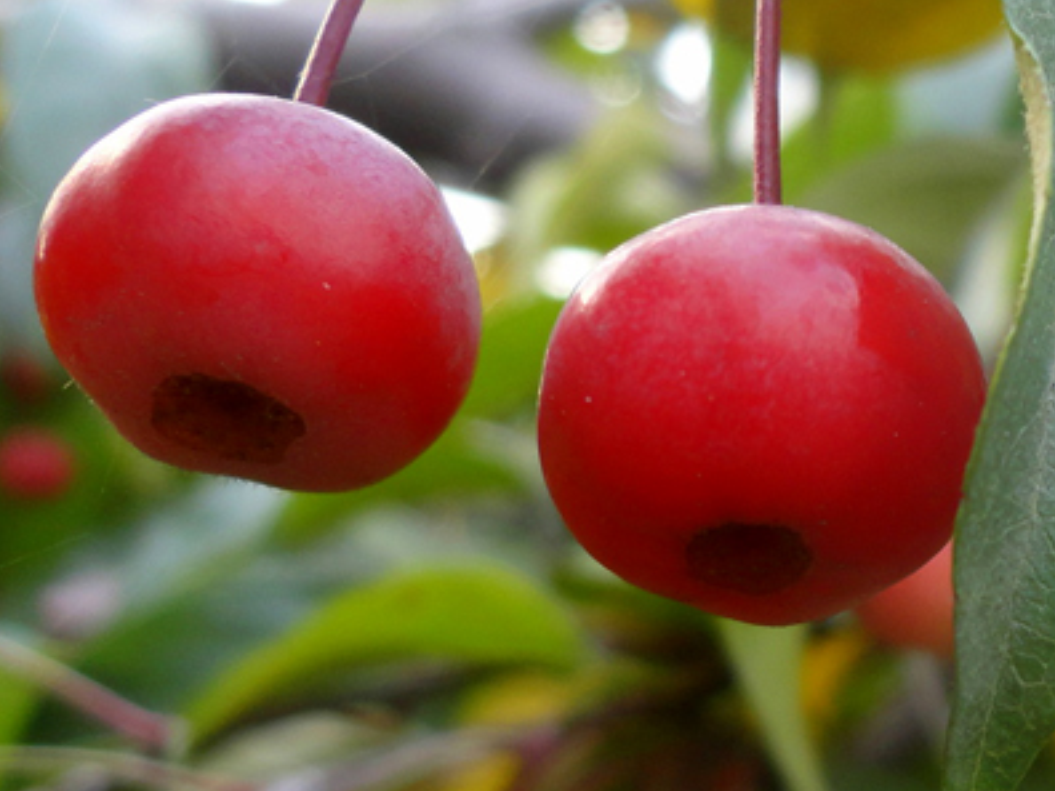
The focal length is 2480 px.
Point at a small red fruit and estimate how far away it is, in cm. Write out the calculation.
Position in the image: (259, 291)
Endpoints: (51, 201), (467, 382)
Apparent size = sqrt((467 - 51)**2 + (382 - 201)**2) = 454 px
Real size ~ 1.3 cm
Depth = focal length * real size / apparent size = 2480 * 1.3 / 454 = 7.1 cm
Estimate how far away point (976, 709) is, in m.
0.064
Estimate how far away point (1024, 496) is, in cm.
6.3
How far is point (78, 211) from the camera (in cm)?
7.1
